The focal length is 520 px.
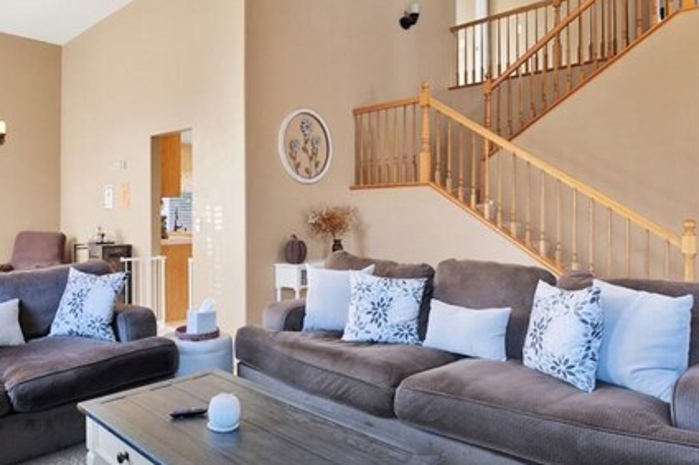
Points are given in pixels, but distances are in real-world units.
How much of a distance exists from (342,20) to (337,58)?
1.40 feet

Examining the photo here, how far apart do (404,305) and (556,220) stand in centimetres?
236

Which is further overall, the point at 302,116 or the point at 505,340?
the point at 302,116

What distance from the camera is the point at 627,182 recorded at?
15.7 feet

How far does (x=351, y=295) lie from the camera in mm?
3204

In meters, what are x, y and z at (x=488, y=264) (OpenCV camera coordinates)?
(0.76, 0.17, 3.06)

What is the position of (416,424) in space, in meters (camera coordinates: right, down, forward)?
(0.28, 0.85, 2.44)

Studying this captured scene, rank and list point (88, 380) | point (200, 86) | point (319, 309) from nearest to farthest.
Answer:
point (88, 380) → point (319, 309) → point (200, 86)

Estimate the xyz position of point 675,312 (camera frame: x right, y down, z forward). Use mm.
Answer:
(1287, 314, 2304)

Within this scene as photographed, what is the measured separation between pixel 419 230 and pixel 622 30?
3.28 m

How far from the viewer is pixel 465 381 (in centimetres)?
238

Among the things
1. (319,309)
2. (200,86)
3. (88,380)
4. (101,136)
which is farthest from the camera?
(101,136)

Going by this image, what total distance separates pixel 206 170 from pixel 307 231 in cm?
109

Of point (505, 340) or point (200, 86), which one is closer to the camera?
point (505, 340)

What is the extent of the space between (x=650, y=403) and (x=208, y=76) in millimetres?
3965

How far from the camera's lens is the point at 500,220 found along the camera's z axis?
474 centimetres

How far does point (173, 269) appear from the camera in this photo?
5768 millimetres

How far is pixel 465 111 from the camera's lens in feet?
22.6

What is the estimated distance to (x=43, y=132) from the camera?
625 cm

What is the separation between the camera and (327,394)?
275 cm

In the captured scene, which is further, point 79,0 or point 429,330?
point 79,0

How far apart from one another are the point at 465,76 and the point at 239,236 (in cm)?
400

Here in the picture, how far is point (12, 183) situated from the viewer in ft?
19.5
